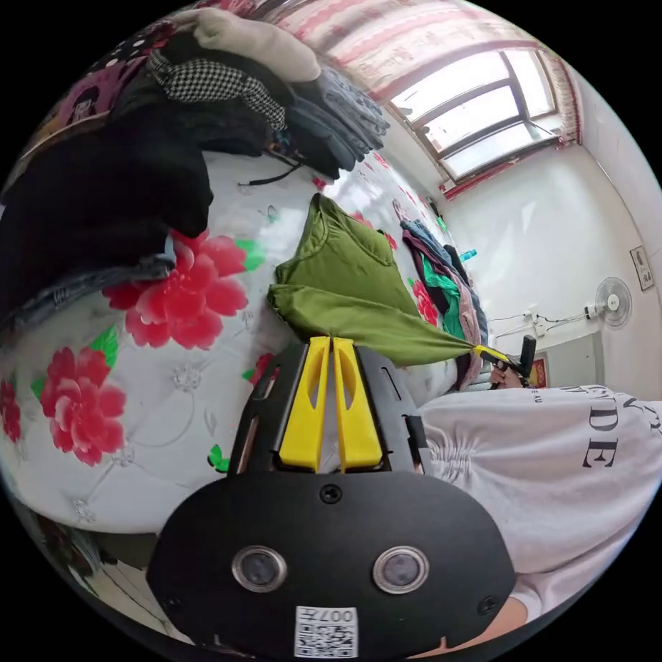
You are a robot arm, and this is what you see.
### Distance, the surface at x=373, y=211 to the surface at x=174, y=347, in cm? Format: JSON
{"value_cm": 76.6}

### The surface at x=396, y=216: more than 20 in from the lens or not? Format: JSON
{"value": true}

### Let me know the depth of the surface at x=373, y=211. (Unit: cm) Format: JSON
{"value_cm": 68.3}

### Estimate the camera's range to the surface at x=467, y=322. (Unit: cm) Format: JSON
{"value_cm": 73.2}

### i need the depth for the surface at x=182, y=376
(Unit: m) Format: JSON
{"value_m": 0.188}

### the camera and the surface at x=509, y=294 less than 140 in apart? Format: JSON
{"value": true}

